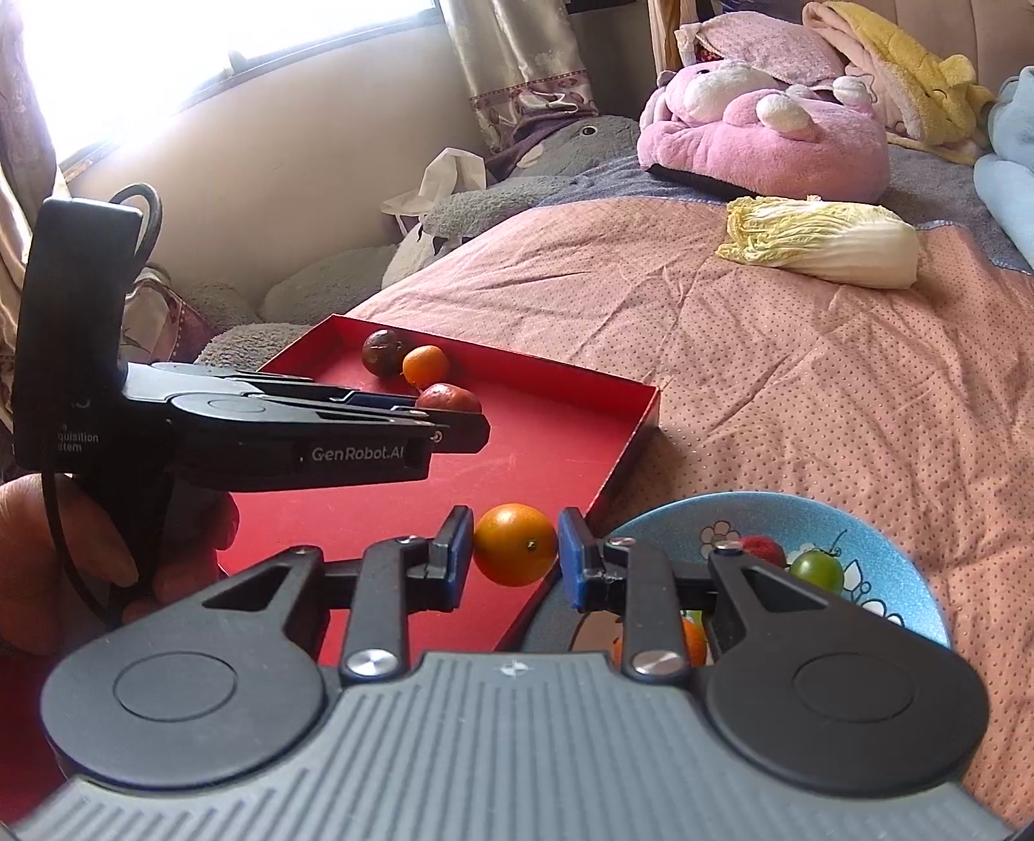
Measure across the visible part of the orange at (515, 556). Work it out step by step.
Real size ≈ 2.4 cm
Opposite edges: (515, 503), (515, 586)
Size in the image = 586 - 503 = 83 px
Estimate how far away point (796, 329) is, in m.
0.33
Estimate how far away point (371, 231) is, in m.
1.36
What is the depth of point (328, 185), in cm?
121.7
